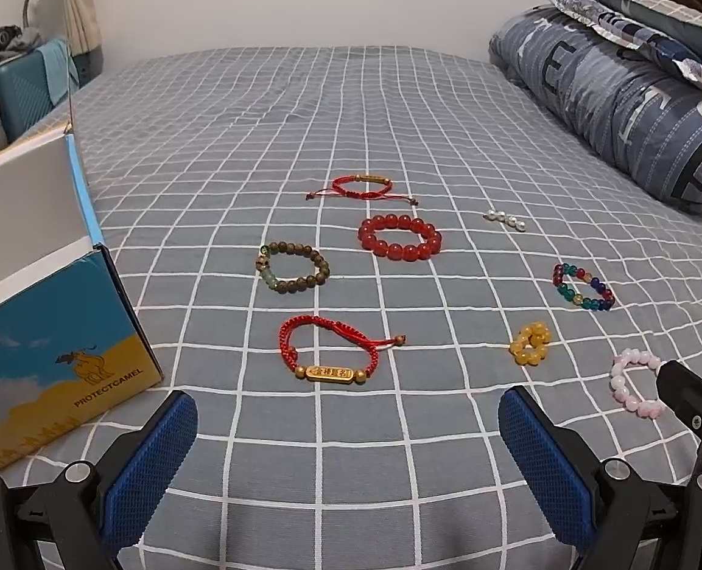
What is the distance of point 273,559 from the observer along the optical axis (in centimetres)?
14.2

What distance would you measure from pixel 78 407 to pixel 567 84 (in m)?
1.01

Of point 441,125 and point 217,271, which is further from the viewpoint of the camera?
point 441,125

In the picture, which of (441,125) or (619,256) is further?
(441,125)

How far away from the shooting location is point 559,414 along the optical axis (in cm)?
21.2

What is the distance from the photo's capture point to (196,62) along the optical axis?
943 mm

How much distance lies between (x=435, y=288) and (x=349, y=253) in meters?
0.08

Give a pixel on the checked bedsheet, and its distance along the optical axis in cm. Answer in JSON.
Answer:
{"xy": [350, 502], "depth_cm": 16.6}

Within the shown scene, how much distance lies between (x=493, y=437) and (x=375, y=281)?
15.3 cm

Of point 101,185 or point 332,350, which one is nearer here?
point 332,350

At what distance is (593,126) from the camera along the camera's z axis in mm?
634

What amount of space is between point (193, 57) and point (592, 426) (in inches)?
51.95

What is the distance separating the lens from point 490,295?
0.970 ft

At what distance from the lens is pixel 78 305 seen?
15.1 cm

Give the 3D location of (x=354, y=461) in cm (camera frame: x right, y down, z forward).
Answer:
(0.2, 9.4, 18.4)

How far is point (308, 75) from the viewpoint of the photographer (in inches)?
34.91

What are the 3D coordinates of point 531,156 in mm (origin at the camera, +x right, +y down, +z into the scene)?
(323, -232, 588)

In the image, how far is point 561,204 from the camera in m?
0.43
